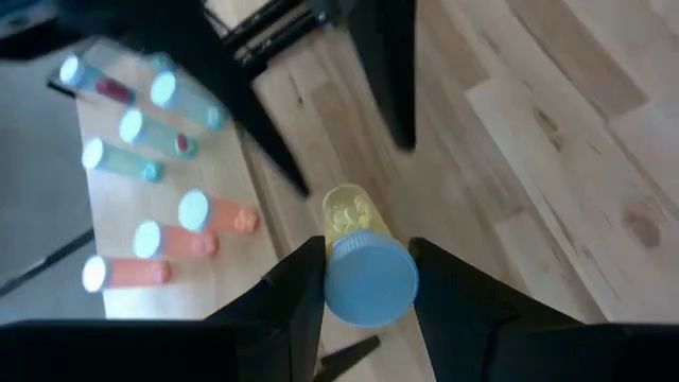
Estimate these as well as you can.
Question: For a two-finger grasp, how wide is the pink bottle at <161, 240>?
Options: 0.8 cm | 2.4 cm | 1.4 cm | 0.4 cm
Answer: 2.4 cm

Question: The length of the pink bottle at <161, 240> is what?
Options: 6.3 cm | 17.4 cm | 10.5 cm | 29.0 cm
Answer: 6.3 cm

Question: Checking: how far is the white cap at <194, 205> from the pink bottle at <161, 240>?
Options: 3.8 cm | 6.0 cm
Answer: 3.8 cm

